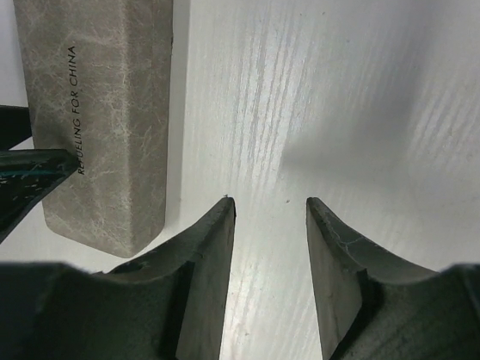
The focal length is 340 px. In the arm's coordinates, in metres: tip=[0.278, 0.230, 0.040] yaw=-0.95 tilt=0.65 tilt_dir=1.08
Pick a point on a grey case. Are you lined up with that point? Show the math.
Grey case: pixel (95, 15)
Spot straight below the gripper: (289, 179)
Gap right in the image ≈ -0.077 m
Gap up in the image ≈ 0.080 m
Image right, in the arm's axes = (cos(yaw), sin(yaw)) = (cos(-0.95), sin(-0.95)) = (0.582, -0.813)
Image up, in the arm's axes = (-sin(yaw), cos(yaw)) = (0.813, 0.582)
Move = gap right * image right + gap up * image up = -0.077 * (0.582, -0.813) + 0.080 * (0.813, 0.582) = (0.020, 0.109) m
Target = tip + move = (0.278, 0.230) + (0.020, 0.109) = (0.298, 0.339) m
Length of the move = sqrt(0.020^2 + 0.109^2) = 0.111 m
Lined up (within 0.02 m)? 0.111 >= 0.02, so no
